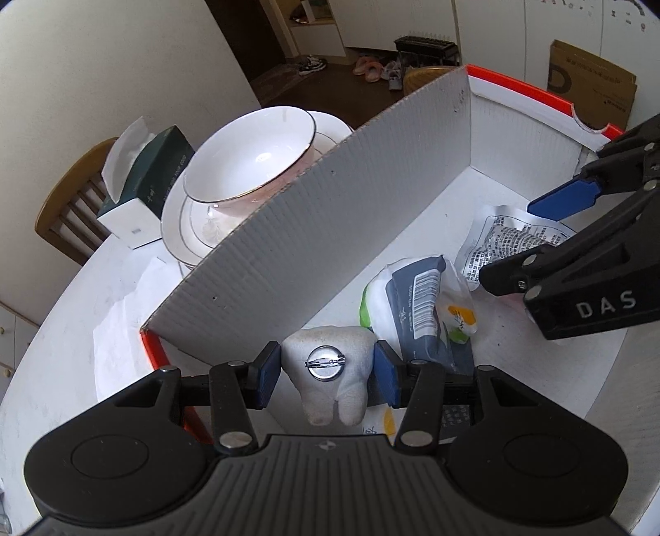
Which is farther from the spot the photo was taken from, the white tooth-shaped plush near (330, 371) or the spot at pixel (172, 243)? The spot at pixel (172, 243).
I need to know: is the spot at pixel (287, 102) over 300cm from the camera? No.
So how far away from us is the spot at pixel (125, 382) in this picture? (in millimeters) 250mm.
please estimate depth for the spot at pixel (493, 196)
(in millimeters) 236mm.
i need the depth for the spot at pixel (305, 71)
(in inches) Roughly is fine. 85in.
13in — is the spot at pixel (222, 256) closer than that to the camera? Yes.
